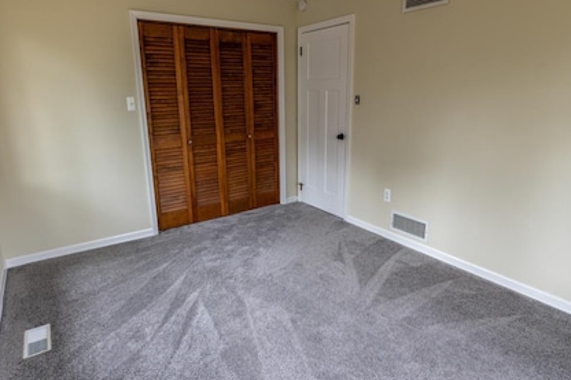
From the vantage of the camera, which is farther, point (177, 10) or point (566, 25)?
point (177, 10)

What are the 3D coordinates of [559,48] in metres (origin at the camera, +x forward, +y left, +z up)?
(2.06, -1.64, 0.85)

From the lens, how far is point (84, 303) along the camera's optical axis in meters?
2.37

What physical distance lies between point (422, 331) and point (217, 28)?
3.18m

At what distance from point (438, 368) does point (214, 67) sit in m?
3.10

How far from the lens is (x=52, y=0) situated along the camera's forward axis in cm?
261

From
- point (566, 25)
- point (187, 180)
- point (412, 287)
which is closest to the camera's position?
point (566, 25)

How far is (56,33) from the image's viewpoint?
8.75 ft

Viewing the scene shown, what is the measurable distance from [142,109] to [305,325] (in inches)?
93.3

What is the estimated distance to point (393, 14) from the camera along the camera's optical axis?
2915mm

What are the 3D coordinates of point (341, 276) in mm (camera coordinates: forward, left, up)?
(2734, -431, -667)

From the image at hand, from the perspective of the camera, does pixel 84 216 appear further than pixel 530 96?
Yes

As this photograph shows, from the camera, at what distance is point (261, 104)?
389 cm

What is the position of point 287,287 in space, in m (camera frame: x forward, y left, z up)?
(2.59, -0.01, -0.71)

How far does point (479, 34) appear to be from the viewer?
2397 millimetres

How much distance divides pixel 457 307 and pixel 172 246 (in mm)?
2390

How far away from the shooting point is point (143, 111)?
10.4ft

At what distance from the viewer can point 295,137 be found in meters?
4.26

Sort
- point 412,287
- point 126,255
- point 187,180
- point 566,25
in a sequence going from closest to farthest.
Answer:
point 566,25 → point 412,287 → point 126,255 → point 187,180

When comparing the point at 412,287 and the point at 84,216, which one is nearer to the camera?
the point at 412,287

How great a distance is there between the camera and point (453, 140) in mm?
2692

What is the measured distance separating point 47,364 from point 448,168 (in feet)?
9.64

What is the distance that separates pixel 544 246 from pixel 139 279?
9.48 ft
